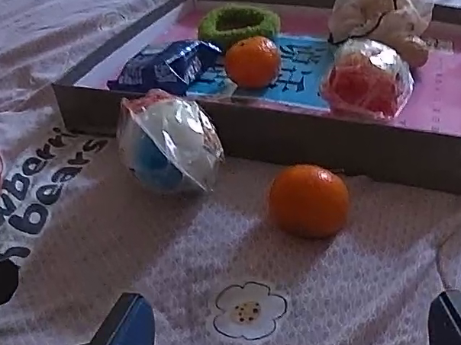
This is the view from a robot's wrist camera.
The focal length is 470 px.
<question>Which side of the image should the tangerine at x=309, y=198 move toward to become horizontally centred?
(A) right (B) left</question>
<answer>B</answer>
<question>in the frame, does the tangerine sit left or right of the small toy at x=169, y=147?
(A) left (B) right</question>
<answer>B</answer>
<question>With the blue snack packet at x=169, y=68 as the goal, is the required motion of the tangerine to the left or to the right in the image?
(A) left (B) right</question>
<answer>A</answer>
<question>Compared with 0.02 metres, is the tangerine wider?
(A) Yes (B) No</question>
<answer>A</answer>
<question>Considering only the image's vertical axis, to reach the tangerine, which way does the blue snack packet need to move?
(A) down (B) up</question>
<answer>A</answer>
<question>is the blue snack packet down or up from the small toy in the photo? pick one
(A) down (B) up</question>
<answer>B</answer>
<question>Does the small toy have a width smaller than 0.07 metres?
(A) No (B) Yes</question>
<answer>B</answer>
